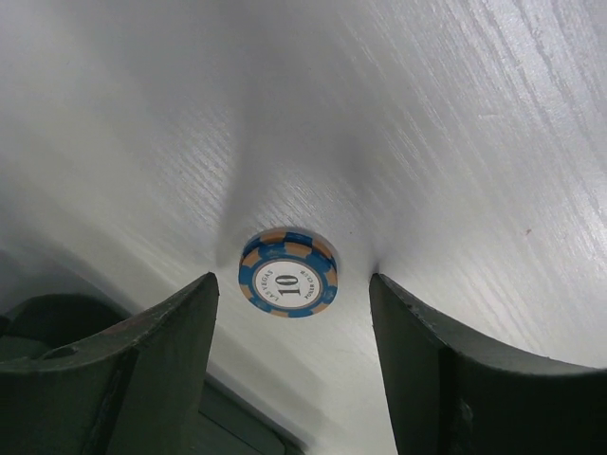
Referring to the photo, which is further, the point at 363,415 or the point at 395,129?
the point at 363,415

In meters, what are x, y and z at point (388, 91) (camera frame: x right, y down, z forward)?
(0.024, -0.039, 0.104)

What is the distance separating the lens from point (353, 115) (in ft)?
0.359

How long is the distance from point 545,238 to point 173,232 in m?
0.136

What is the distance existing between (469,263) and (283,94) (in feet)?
0.299

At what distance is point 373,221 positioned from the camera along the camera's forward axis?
0.131 meters

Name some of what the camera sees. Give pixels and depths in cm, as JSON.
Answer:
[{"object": "chip", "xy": [287, 272], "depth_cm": 14.1}]

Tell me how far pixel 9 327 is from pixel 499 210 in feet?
0.624

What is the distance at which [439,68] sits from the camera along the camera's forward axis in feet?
0.327

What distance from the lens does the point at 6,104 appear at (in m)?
0.117

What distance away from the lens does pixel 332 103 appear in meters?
0.108

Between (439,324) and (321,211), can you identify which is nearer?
(439,324)

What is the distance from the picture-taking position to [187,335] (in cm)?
10.6

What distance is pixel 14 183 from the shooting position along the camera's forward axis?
13.6 cm

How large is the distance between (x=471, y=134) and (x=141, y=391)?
0.109 metres

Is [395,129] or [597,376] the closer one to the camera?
[597,376]

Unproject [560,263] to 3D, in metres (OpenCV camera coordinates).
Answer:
(0.095, 0.012, 0.135)

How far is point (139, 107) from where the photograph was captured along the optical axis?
0.114m
